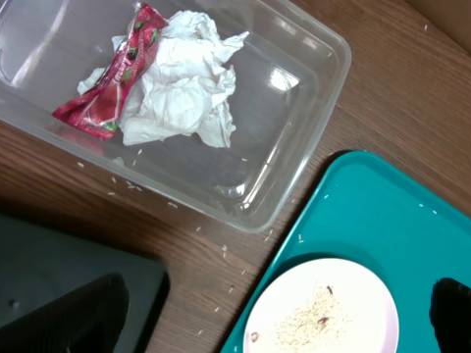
[request] Would it be wrong to say the gripper is to the right of the red wrapper in the wrist camera image?
1: yes 2: no
[reply] 2
[request] Which side edge of the frame is the red wrapper closest to: left or right?
1: left 2: right
[reply] 1
[request] Compared with panning left, does panning the camera right carry less or more chance of the white round plate at 359,289 blocking the middle of the view?
1: less 2: more
[reply] 2
